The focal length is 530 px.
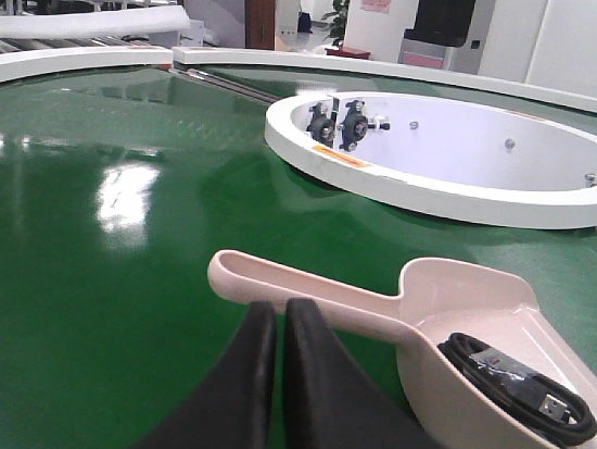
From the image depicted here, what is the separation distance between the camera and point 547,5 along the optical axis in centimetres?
332.0

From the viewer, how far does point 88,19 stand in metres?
1.634

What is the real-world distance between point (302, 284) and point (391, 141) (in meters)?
0.885

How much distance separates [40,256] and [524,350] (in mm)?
392

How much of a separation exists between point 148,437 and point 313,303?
51 millimetres

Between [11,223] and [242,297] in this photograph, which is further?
[11,223]

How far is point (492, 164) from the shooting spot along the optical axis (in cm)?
112.4

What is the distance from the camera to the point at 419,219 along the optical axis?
0.626 meters

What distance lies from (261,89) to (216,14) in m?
0.970

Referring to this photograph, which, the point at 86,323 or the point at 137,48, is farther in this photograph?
the point at 137,48

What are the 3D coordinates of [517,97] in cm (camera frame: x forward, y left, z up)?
(157.3, -63.4, 37.0)

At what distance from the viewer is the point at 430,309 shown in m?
0.437

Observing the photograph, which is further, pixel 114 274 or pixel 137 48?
pixel 137 48

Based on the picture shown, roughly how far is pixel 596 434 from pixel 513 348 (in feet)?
0.276

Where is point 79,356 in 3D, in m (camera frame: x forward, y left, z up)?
(0.345, 0.140, -0.084)

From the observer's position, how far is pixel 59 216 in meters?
0.512

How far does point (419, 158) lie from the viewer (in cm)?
116.2

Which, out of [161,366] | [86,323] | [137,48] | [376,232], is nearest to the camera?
[161,366]

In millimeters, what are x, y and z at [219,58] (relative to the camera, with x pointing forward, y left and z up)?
(1423, 212, 448)

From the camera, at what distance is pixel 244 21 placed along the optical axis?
1922 mm

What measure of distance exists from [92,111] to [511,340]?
715mm

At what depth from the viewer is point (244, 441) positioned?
0.220ft

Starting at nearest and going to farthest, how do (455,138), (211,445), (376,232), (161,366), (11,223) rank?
(211,445), (161,366), (11,223), (376,232), (455,138)
